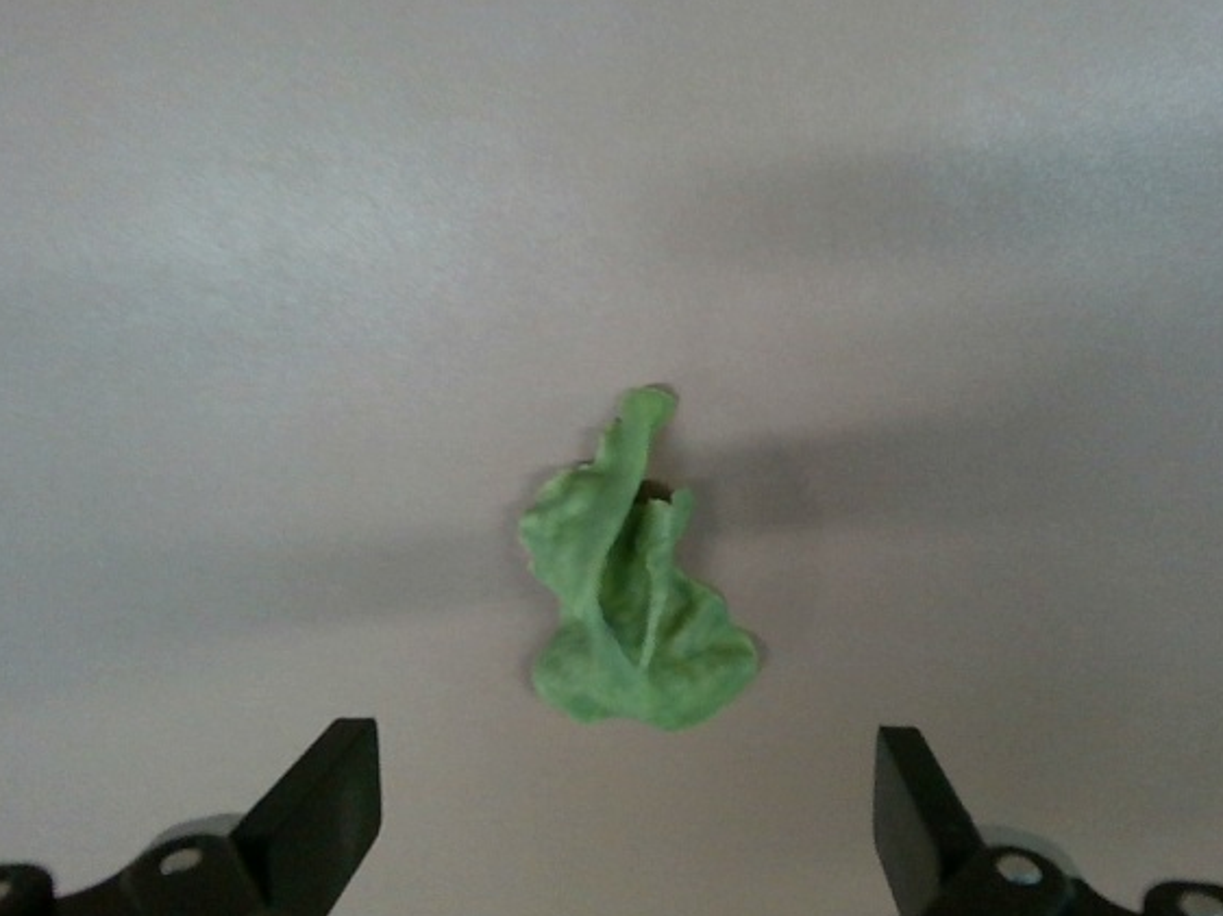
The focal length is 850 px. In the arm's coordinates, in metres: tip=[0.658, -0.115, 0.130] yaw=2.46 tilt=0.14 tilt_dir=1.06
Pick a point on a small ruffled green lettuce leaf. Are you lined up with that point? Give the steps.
Small ruffled green lettuce leaf: pixel (647, 647)
Spot straight below the gripper: (640, 567)
Gap right in the image ≈ 0.002 m
Gap up in the image ≈ -0.022 m
Image right, in the arm's axes = (cos(yaw), sin(yaw)) = (cos(2.46), sin(2.46)) = (-0.777, 0.630)
Image up, in the arm's axes = (-sin(yaw), cos(yaw)) = (-0.630, -0.777)
Move = gap right * image right + gap up * image up = 0.002 * (-0.777, 0.630) + (-0.022) * (-0.630, -0.777) = (0.012, 0.018) m
New position = tip + move = (0.658, -0.115) + (0.012, 0.018) = (0.670, -0.097) m
Distance to move = sqrt(0.012^2 + 0.018^2) = 0.022 m
Lined up (within 0.02 m)? 0.022 >= 0.02, so no
